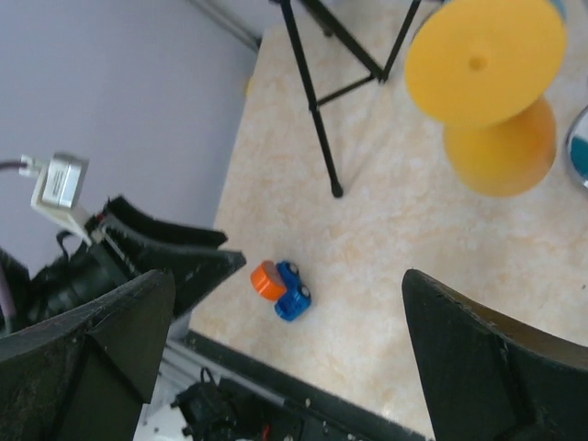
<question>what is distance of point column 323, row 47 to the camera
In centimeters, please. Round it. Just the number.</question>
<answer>78</answer>
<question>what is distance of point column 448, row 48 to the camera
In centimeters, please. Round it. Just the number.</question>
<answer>21</answer>
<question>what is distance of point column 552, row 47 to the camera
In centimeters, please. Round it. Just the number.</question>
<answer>19</answer>
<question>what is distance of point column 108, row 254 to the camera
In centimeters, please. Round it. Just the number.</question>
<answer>31</answer>
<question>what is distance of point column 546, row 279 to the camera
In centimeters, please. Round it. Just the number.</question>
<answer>44</answer>
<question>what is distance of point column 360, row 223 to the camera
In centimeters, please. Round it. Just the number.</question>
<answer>62</answer>
